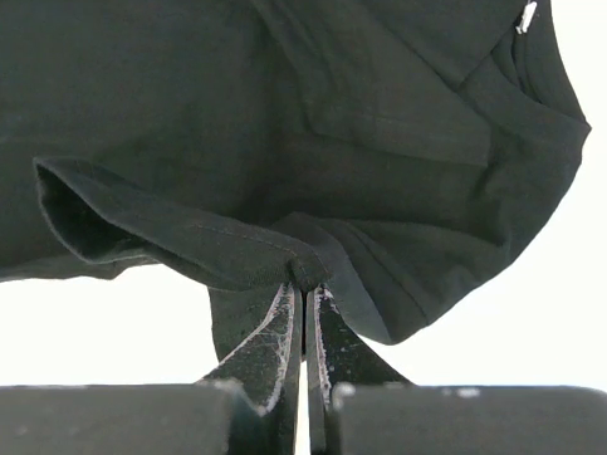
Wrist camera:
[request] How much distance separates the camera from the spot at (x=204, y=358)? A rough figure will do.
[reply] ~324 millimeters.
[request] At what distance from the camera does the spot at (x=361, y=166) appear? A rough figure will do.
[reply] ~312 millimeters.
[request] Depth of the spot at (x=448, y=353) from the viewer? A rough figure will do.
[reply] ~323 millimeters.
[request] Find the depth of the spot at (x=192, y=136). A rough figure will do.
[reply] ~308 millimeters.
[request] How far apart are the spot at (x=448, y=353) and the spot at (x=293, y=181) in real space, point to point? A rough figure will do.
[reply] ~152 millimeters.
